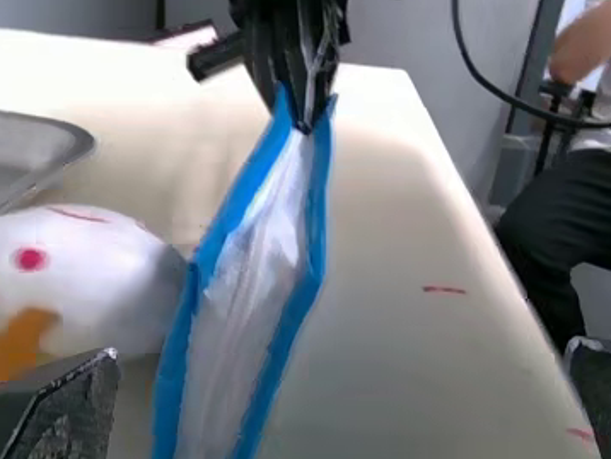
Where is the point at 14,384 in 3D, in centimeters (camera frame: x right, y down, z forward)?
(-3.5, 1.9, 7.8)

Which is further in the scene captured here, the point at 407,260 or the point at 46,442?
the point at 407,260

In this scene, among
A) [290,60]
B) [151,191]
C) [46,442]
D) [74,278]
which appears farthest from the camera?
[151,191]

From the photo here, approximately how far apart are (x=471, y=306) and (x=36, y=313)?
182 mm

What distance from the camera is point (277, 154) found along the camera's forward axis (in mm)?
219

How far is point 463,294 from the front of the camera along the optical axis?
30.5cm

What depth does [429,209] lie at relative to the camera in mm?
392

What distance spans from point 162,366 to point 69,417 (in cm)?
9.3

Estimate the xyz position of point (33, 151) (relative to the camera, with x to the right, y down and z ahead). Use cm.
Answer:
(-15.7, -4.5, 38.5)

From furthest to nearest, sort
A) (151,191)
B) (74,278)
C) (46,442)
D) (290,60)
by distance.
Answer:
(151,191) → (290,60) → (74,278) → (46,442)

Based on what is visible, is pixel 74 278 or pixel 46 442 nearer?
pixel 46 442

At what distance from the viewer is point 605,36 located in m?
1.119

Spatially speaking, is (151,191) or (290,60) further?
(151,191)

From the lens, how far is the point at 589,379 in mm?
98

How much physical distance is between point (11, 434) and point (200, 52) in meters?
0.283

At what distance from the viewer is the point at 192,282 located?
0.177 metres

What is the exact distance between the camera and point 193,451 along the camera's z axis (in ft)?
0.543

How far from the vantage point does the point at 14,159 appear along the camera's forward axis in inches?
15.35

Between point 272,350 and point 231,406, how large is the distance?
2.1 centimetres

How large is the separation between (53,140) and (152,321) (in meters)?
0.202

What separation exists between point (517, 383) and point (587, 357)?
155 mm

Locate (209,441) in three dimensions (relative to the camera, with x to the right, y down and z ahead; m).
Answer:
(-0.025, 0.055, 0.168)

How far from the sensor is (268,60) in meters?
0.284
